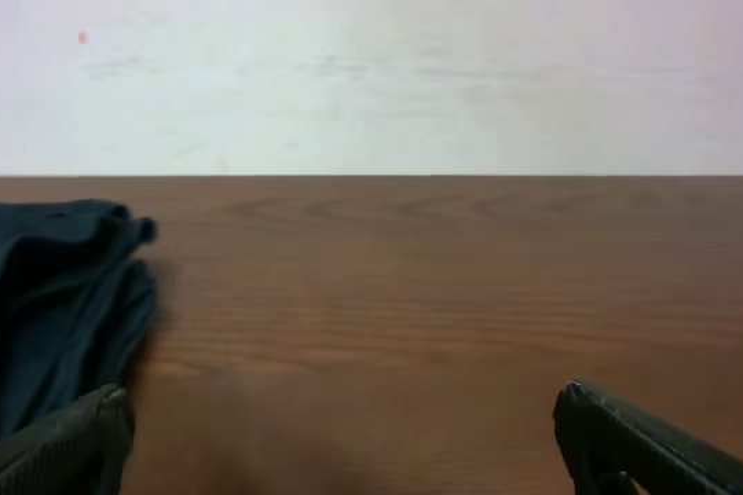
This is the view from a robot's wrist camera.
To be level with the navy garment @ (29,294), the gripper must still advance 12 centimetres.
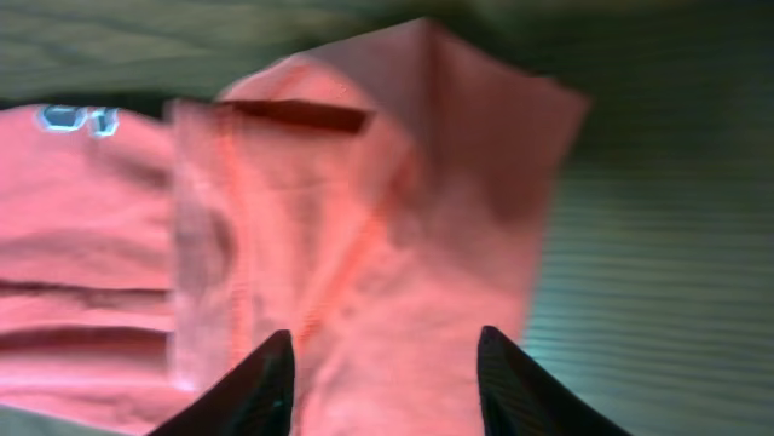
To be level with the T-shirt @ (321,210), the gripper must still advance 9 centimetres.
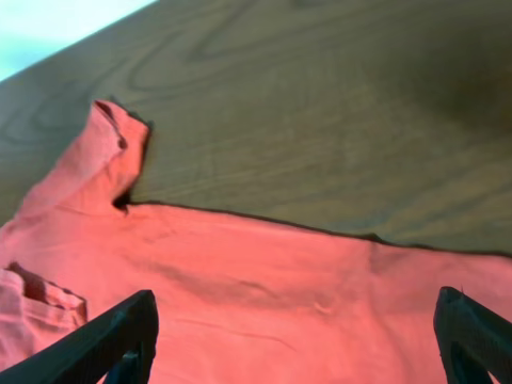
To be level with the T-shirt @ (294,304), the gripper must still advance 17 centimetres.
